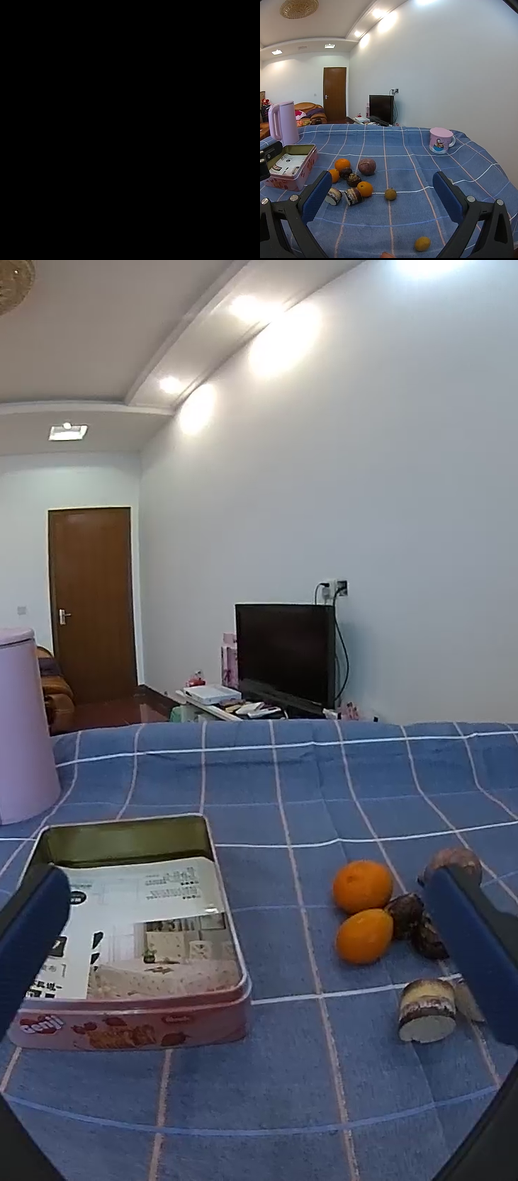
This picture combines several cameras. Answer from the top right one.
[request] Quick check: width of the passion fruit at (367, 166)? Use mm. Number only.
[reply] 50
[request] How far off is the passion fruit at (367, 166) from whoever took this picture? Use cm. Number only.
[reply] 31.0
